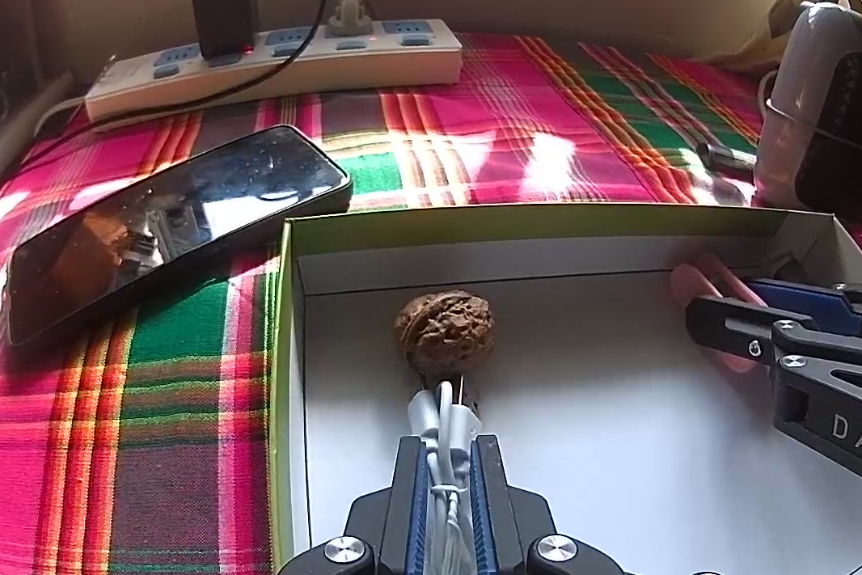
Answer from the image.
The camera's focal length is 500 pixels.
> Towing the phone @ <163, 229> and the white power strip away from the lens together, is the white power strip the trailing one? Return JSON.
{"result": "no"}
> If the goal is to get the shallow green-and-white box @ <657, 455> farther from the photo's vertical midline, should I tap its right or left side? Return JSON.
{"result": "left"}
> Counting pixel rows from the top of the image, which of the white power strip or the walnut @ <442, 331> has the higher row index? Return JSON.
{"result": "the walnut"}
> If a level laser beam moves downward across the image from its top, which of the walnut or the phone does it cross first? Return JSON.
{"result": "the phone"}
> Would the phone have to shift right in the image to move horizontally toward the walnut? Return JSON.
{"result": "yes"}
> If the arm must grab whichever item is horizontally nearer the right edge of the image, which does it take, the phone or the white power strip? Return JSON.
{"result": "the white power strip"}
